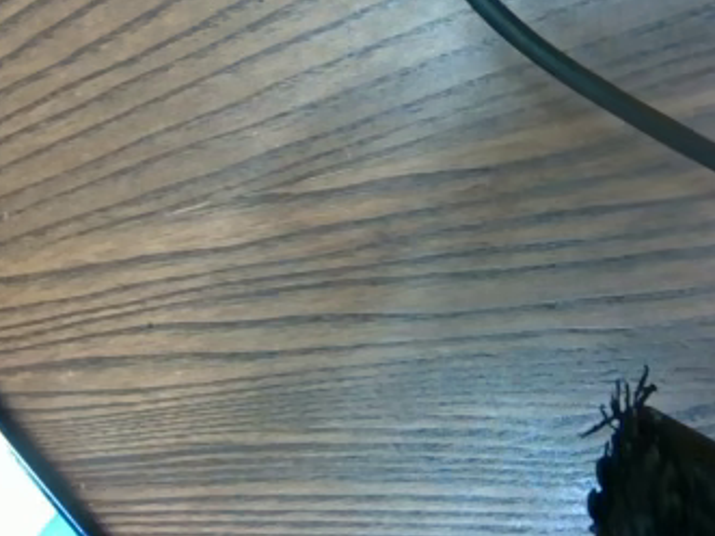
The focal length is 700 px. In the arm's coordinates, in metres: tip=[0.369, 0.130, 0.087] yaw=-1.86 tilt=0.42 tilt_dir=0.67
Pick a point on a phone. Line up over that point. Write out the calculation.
Phone: at (3, 521)
Spot straight below the gripper: (398, 251)
Offset right in the image ≈ -0.132 m
Offset up in the image ≈ -0.112 m
Image right, in the arm's axes = (cos(yaw), sin(yaw)) = (cos(-1.86), sin(-1.86)) = (-0.285, -0.958)
Image up, in the arm's axes = (-sin(yaw), cos(yaw)) = (0.958, -0.285)
Move = offset right * image right + offset up * image up = -0.132 * (-0.285, -0.958) + (-0.112) * (0.958, -0.285) = (-0.070, 0.158) m
New position = tip + move = (0.369, 0.130) + (-0.070, 0.158) = (0.299, 0.288) m
Length of the move = sqrt((-0.070)^2 + 0.158^2) = 0.173 m
Lined up already (within 0.02 m)? 0.173 >= 0.02, so no
